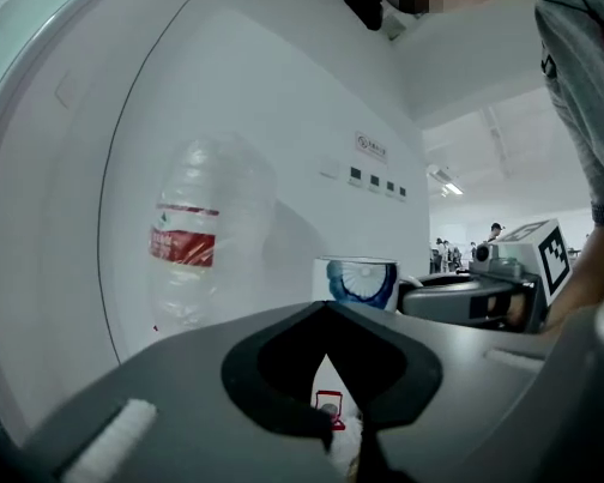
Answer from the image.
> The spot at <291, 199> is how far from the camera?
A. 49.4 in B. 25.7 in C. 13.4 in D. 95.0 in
B.
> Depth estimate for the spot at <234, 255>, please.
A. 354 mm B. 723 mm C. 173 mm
A.
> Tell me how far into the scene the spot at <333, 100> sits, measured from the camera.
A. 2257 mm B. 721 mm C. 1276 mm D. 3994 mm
B.
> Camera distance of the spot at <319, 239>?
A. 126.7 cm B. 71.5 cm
B.
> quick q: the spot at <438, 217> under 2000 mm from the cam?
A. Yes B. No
B.
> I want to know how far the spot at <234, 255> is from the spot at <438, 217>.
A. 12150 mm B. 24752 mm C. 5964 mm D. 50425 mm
C.
